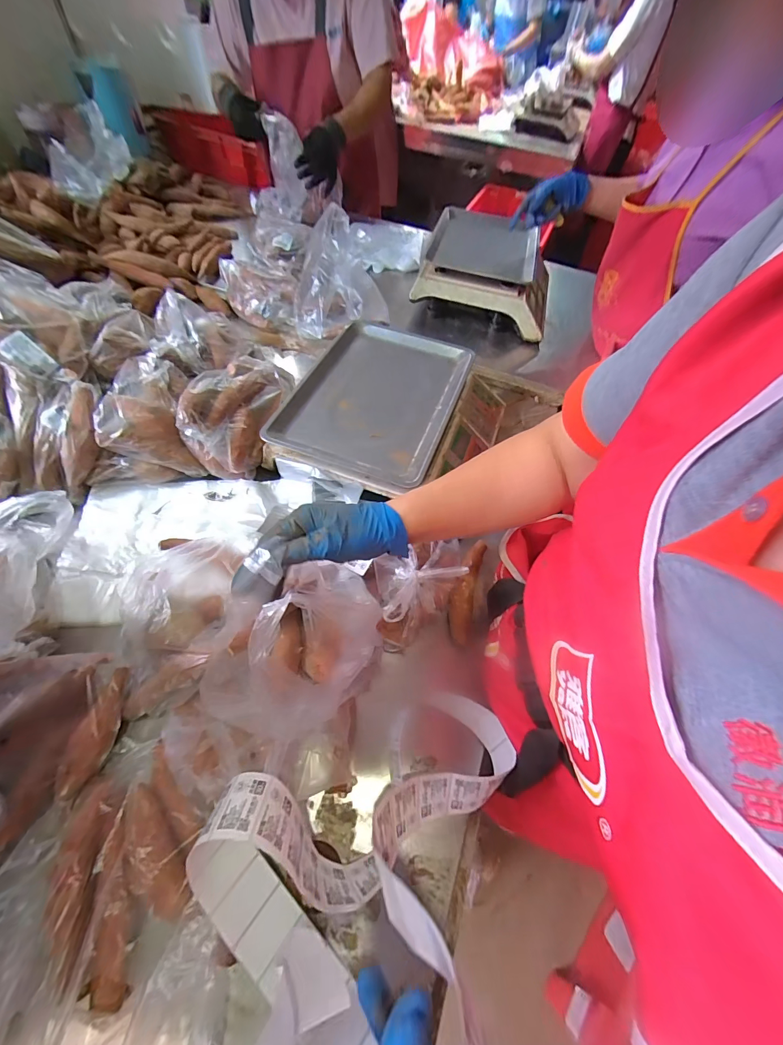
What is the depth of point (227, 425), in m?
0.56
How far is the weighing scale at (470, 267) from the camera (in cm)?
90.2
